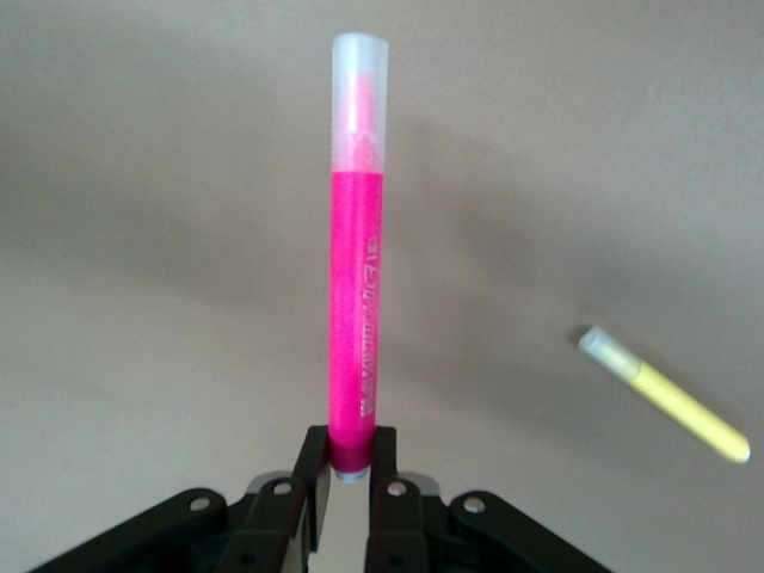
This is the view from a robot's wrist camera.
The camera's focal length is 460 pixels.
Q: Sweeping upward from the bottom border of the picture, would the yellow pen @ (665, 394) be reached after the magenta pen @ (353, 257)? Answer in JSON.
A: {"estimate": "no"}
Q: If the frame were rotated by one half-turn, where would the yellow pen @ (665, 394) sit relative to the magenta pen @ (353, 257), left or right? Answer in JSON.
A: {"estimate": "left"}
Q: Reading the image line by line, starting at the top like a page of text, which of the yellow pen @ (665, 394) or the magenta pen @ (353, 257) comes later? Answer in JSON.
A: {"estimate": "the yellow pen"}
Q: If a laser pointer held at the magenta pen @ (353, 257) put its dot on the yellow pen @ (665, 394), in which direction across the image was it shining, left or right? Answer in JSON.
A: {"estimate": "right"}
